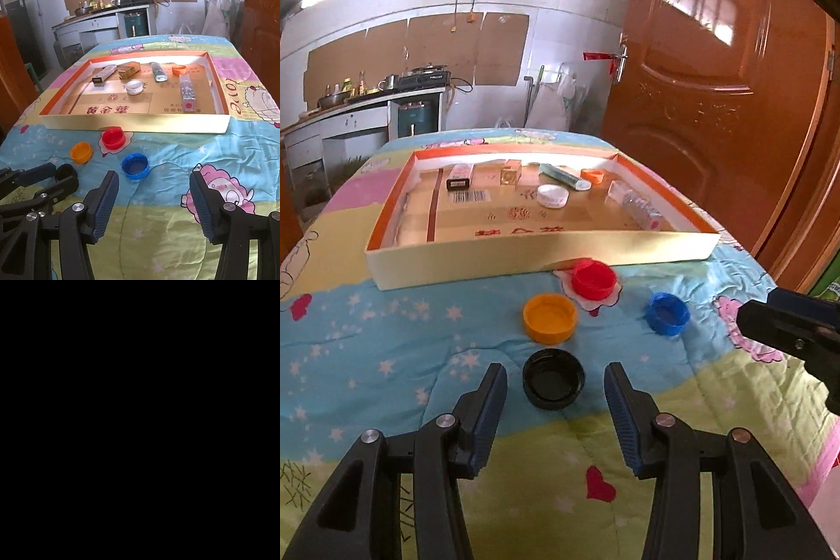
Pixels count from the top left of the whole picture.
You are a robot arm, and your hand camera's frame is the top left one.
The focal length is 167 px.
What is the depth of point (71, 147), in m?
0.222
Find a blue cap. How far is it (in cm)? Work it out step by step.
Pixel: (135, 165)
Endpoints: (122, 170), (148, 162)
Span in pixels = √((148 - 122)² + (170 - 162)²) = 27 px
Physical span ≈ 3.0 cm
Depth = focal length × physical span / span in pixels = 167 × 3.0 / 27 = 18.6 cm
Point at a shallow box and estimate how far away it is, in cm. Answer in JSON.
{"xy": [131, 126], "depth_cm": 22.2}
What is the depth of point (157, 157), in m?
0.195
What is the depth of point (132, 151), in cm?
20.6
